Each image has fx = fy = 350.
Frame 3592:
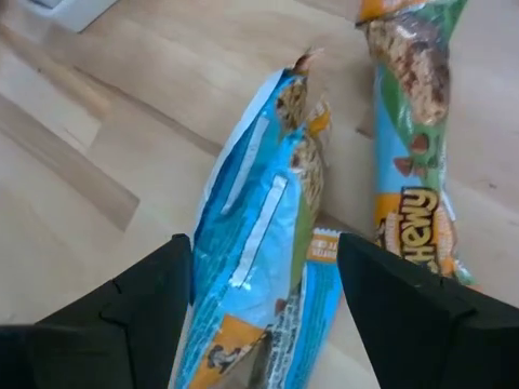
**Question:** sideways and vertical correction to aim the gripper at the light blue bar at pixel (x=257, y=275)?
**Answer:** 0.4 cm to the left, 2.0 cm down

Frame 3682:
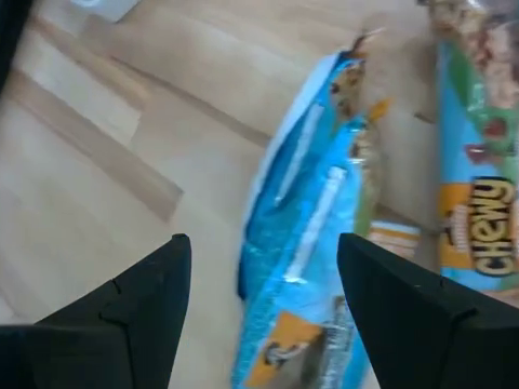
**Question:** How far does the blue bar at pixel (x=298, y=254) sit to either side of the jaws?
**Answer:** 1.1 cm to the right

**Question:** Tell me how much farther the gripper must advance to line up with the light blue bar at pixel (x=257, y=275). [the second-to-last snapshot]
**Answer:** 1.7 cm

